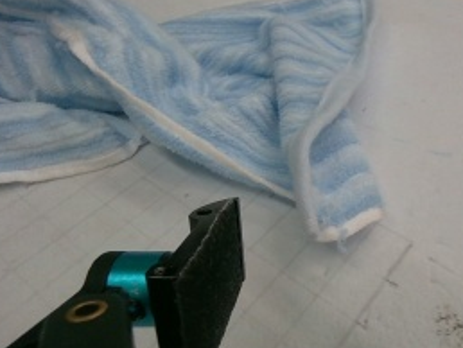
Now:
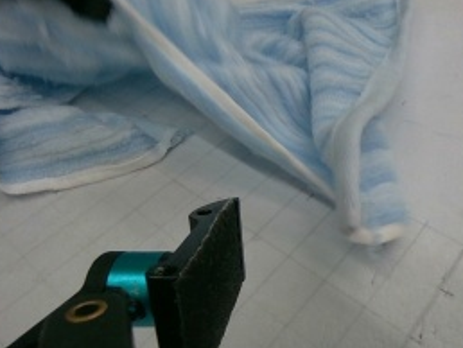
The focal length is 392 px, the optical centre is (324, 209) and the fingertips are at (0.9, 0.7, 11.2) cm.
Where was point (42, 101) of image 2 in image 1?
[18, 98]
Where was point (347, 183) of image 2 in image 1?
[308, 184]
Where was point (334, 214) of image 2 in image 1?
[295, 212]
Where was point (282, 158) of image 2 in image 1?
[246, 159]
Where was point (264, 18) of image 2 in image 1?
[236, 24]
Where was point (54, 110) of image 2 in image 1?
[31, 106]
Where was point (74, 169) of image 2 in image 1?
[46, 163]
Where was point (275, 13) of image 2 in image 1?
[247, 20]
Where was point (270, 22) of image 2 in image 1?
[241, 28]
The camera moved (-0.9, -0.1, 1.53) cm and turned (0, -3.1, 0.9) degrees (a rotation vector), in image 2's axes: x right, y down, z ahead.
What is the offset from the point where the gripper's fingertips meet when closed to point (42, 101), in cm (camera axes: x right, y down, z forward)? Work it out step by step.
Match in image 1: (18, 98)
Lens distortion: small
Corrected for the turn = (18, 98) rotated by (0, 3.1, -0.9) degrees = (49, 107)
Parallax in x = 49 − 42 = 7 px, too small to triangulate
Depth ≈ 22.3 cm
Right of the camera ≈ -16.3 cm
Down from the camera ≈ -6.2 cm
From the fingertips = (right, down, depth) − fingertips = (-16.3, -6.2, 22.3) − (0.9, 0.7, 11.2) = (-17.2, -6.9, 11.1) cm
If I closed now, would that point be between the fingertips? no
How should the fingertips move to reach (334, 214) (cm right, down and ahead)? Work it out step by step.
Match in image 1: (295, 212)
Lens distortion: small
Corrected for the turn = (295, 212) rotated by (0, 3.1, -0.9) degrees = (316, 212)
Parallax in x = 316 − 334 = -18 px
Pixels from centre = 316 − 324 = -8 px
Depth = (focal length × move right − pixels from centre × move ahead) ÷ parallax = (392 × (-0.9) − (-8) × 1.53) ÷ (-18) = (-352.8 − (-12.24)) ÷ (-18) = -340.56 ÷ (-18) = 18.9 cm
Right of the camera = (x − centre x) × depth ÷ focal length = (334 − 324) × 18.9 ÷ 392 = 0.5 cm
Down from the camera = (y − centre y) × depth ÷ focal length = (214 − 209) × 18.9 ÷ 392 = 0.2 cm
From the fingertips = (right, down, depth) − fingertips = (0.5, 0.2, 18.9) − (0.9, 0.7, 11.2) = (-0.4, -0.5, 7.7) cm
If I closed now, would that point be between the fingertips? no
